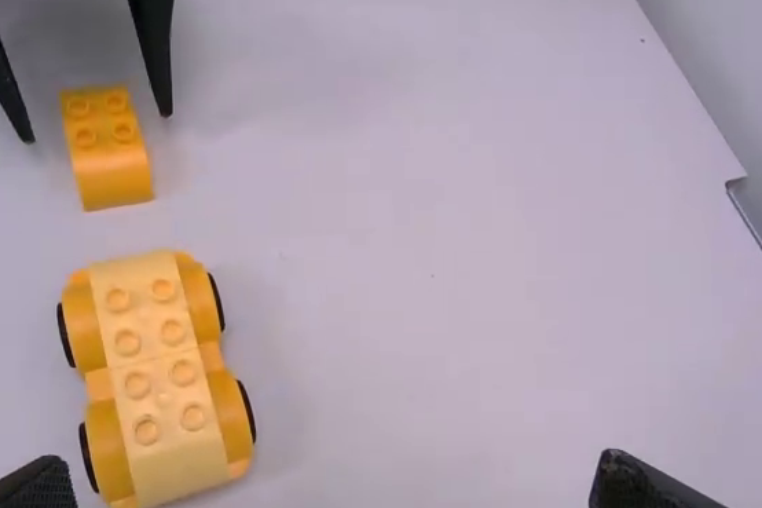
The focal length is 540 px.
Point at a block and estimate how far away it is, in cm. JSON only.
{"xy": [101, 127], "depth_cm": 23.7}
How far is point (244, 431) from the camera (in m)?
0.200
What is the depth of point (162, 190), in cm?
26.0
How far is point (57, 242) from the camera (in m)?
0.238
